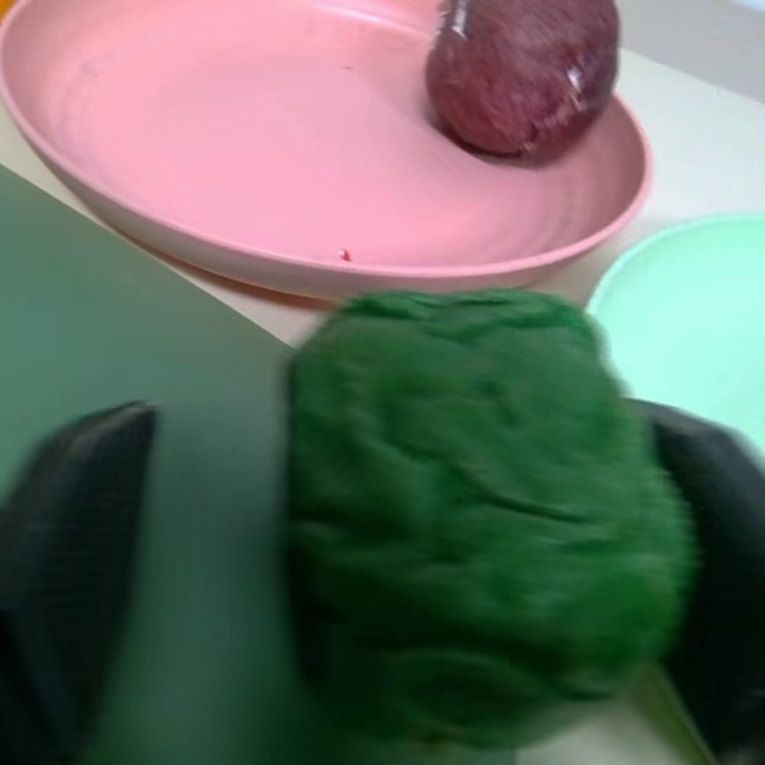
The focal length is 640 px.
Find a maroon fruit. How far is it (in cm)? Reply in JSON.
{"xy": [520, 70], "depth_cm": 18.8}
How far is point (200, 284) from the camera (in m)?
0.15
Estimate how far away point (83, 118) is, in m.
0.19
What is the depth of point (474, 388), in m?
0.07
